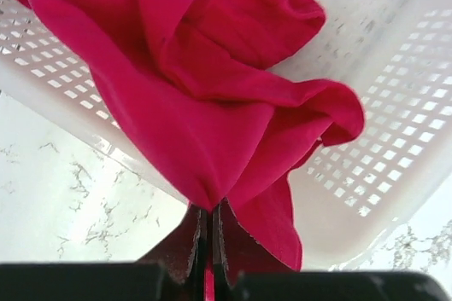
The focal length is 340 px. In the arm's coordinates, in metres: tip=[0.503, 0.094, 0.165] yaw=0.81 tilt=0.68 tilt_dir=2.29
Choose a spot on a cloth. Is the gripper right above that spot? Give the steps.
Cloth: at (164, 22)
Going straight down, the gripper lands at: (199, 147)
Gap right in the picture ~ -0.023 m
Gap up in the picture ~ 0.088 m
Picture right, in the arm's axes = (cos(yaw), sin(yaw)) = (cos(0.81), sin(0.81)) = (0.689, 0.724)
Picture up, in the arm's axes = (-sin(yaw), cos(yaw)) = (-0.724, 0.689)
Move = gap right * picture right + gap up * picture up = -0.023 * (0.689, 0.724) + 0.088 * (-0.724, 0.689) = (-0.080, 0.044) m
Target = tip + move = (0.503, 0.094) + (-0.080, 0.044) = (0.423, 0.138) m
Distance to move = sqrt((-0.080)**2 + 0.044**2) = 0.091 m
Lined up (within 0.02 m)? 0.091 >= 0.02, so no
